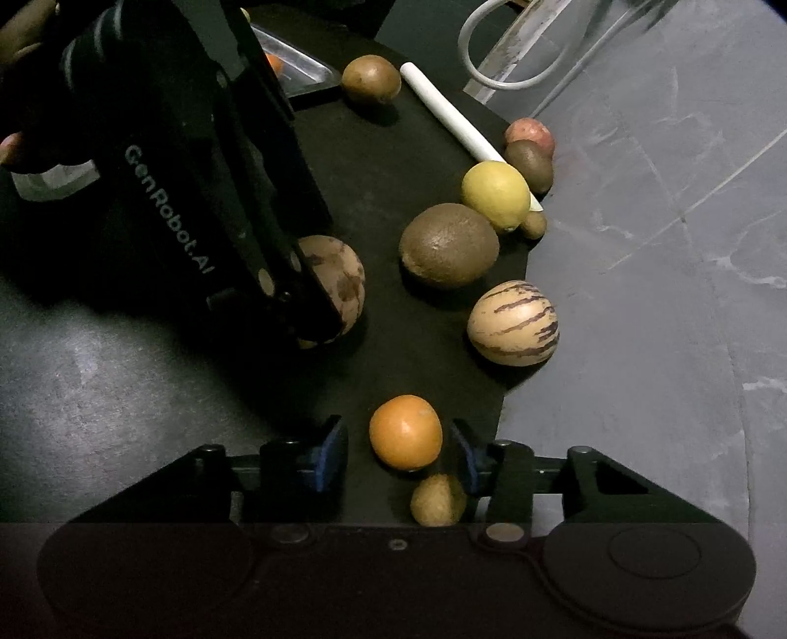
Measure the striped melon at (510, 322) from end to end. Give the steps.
True span ≈ 5.1 cm
Endpoints: (486, 293), (542, 361)
Span in the image = √((542 - 486)² + (361 - 293)²) = 88 px
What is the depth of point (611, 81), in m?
0.318
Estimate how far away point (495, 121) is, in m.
0.436
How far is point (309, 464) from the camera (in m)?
0.092
